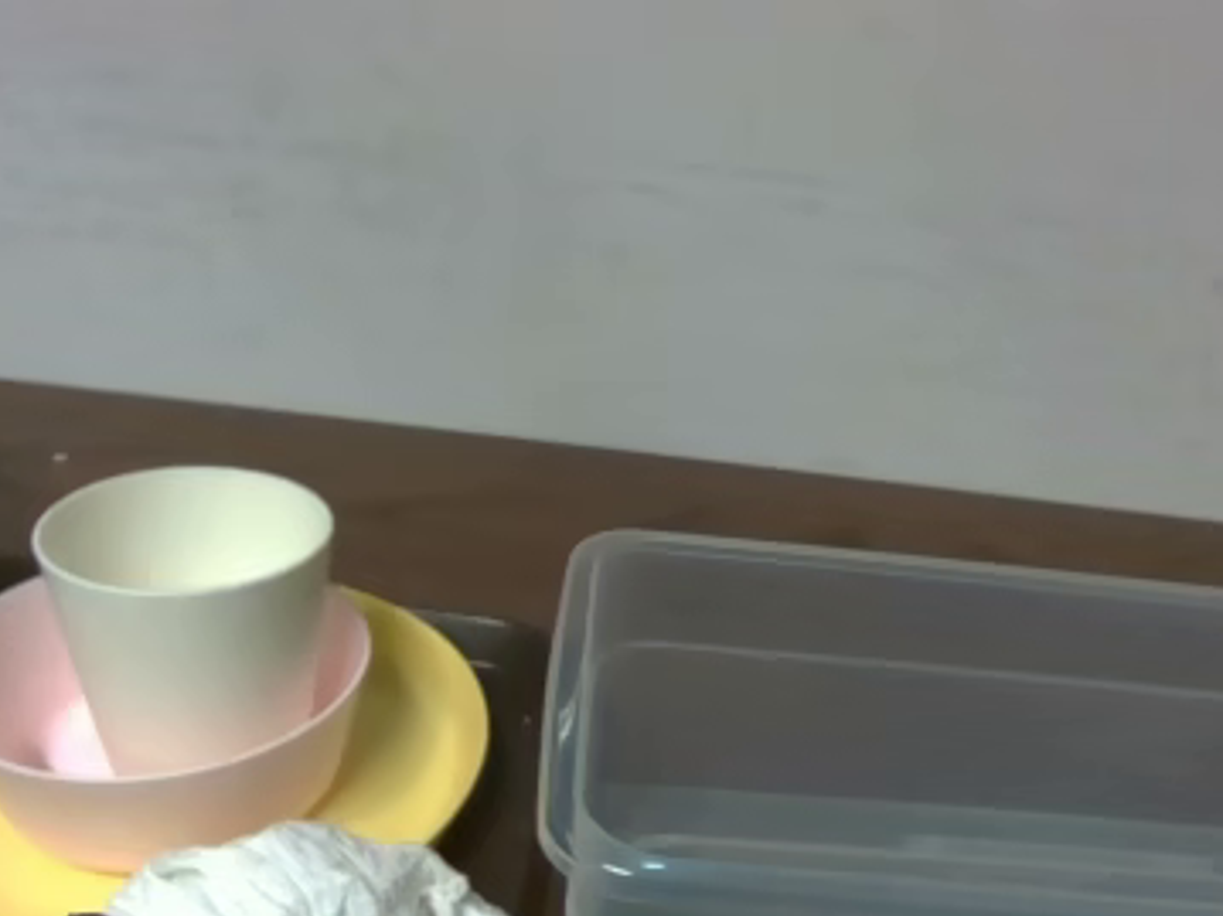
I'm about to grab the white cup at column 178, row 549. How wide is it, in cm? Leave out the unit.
6.8
